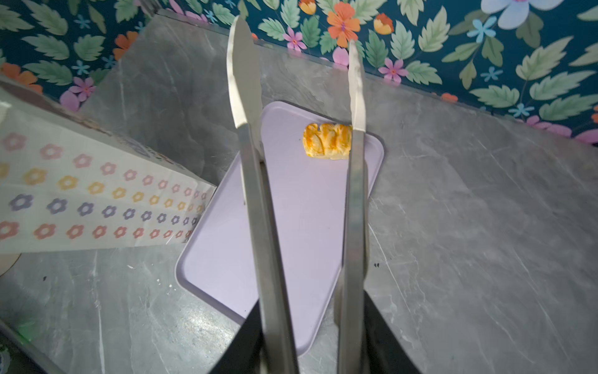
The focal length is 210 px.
Prompt: Which is closer to the camera if you compare the spot at (477,64) and the spot at (366,311)?
Response: spot at (366,311)

Prompt: Estimate the distance between the camera and the spot at (194,74). Give it in mm. Number only.
Response: 520

Prompt: camera to the spot at (213,145) distance pls
Give it in mm. Number only.
Response: 455

Prompt: What's the range from the camera to the spot at (205,81), in mm? Number only.
Response: 509

Prompt: How far back from the lens is the spot at (494,330), in mm? Number only.
Response: 317

Prompt: Depth of the spot at (327,143) from the viewer, in mm? Number only.
Response: 380

